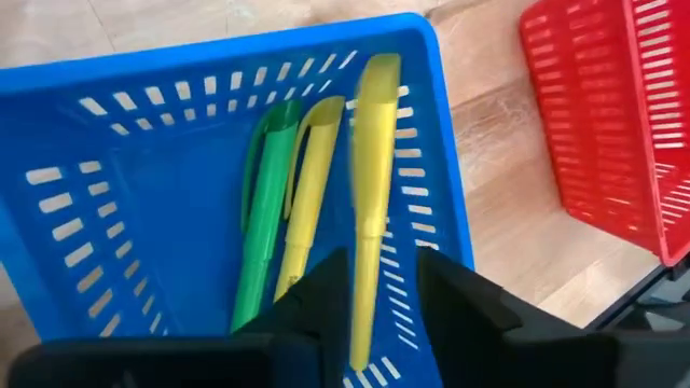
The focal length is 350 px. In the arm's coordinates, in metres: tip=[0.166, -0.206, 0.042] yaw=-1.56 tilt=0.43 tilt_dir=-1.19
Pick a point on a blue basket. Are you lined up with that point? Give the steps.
Blue basket: at (162, 162)
Spot straight below the gripper: (362, 245)
Gap right in the picture ≈ -0.063 m
Gap up in the picture ≈ 0.028 m
Picture right, in the arm's axes = (cos(yaw), sin(yaw)) = (cos(-1.56), sin(-1.56)) = (0.011, -1.000)
Picture up, in the arm's axes = (-sin(yaw), cos(yaw)) = (1.000, 0.011)
Move = gap right × picture right + gap up × picture up = -0.063 × (0.011, -1.000) + 0.028 × (1.000, 0.011) = (0.027, 0.063) m
Goal = tip + move = (0.166, -0.206) + (0.027, 0.063) = (0.193, -0.143) m
Length of the move = √(0.027² + 0.063²) = 0.069 m
Lined up (within 0.02 m)? 0.069 ≥ 0.02, so no
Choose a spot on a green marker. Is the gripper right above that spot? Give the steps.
Green marker: at (259, 216)
Spot straight below the gripper: (362, 245)
Gap right in the picture ≈ -0.029 m
Gap up in the picture ≈ 0.005 m
Picture right, in the arm's axes = (cos(yaw), sin(yaw)) = (cos(-1.56), sin(-1.56)) = (0.011, -1.000)
Picture up, in the arm's axes = (-sin(yaw), cos(yaw)) = (1.000, 0.011)
Move = gap right × picture right + gap up × picture up = -0.029 × (0.011, -1.000) + 0.005 × (1.000, 0.011) = (0.005, 0.029) m
Goal = tip + move = (0.166, -0.206) + (0.005, 0.029) = (0.171, -0.177) m
Length of the move = √(0.005² + 0.029²) = 0.029 m
Lined up (within 0.02 m)? 0.029 ≥ 0.02, so no
